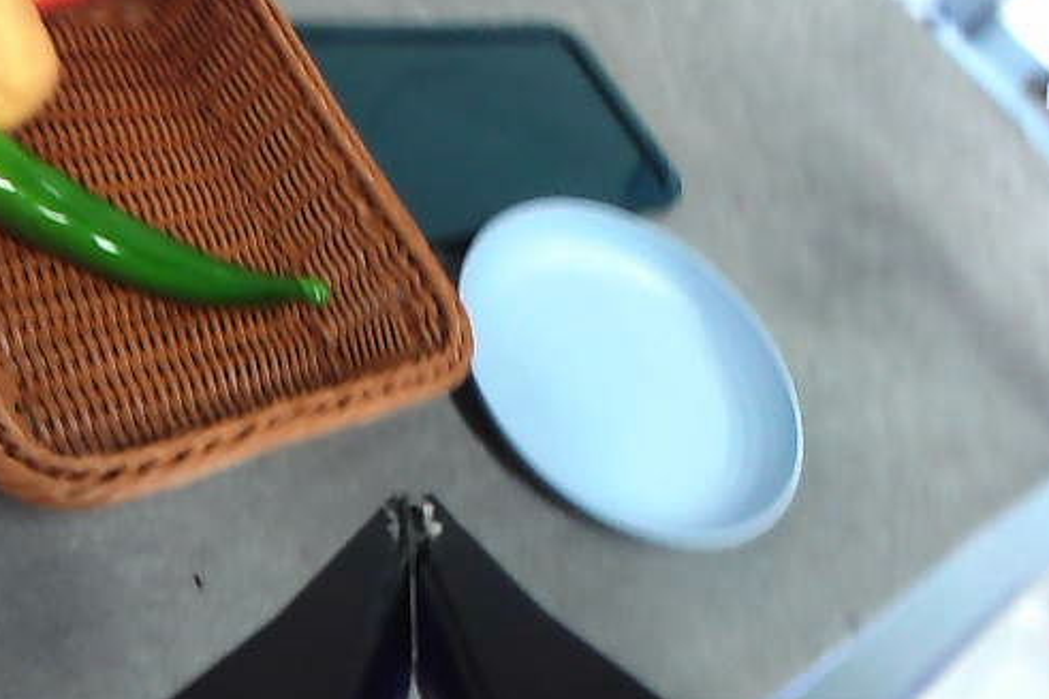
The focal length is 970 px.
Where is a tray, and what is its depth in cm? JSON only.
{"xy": [494, 107], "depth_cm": 57.6}
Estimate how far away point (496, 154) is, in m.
0.553
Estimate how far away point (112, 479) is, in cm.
29.6
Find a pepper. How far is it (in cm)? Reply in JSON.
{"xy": [101, 223], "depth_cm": 37.3}
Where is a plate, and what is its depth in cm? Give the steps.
Pixel: (633, 375)
Opposite edges: (488, 222), (768, 528)
Span in the image = √((768 - 488)² + (528 - 222)²) = 415 px
Physical span ≈ 19.7 cm
Depth = focal length × physical span / span in the image = 970 × 19.7 / 415 = 46.0 cm
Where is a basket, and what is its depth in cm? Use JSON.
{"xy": [144, 398], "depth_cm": 37.2}
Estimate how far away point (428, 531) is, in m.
0.118
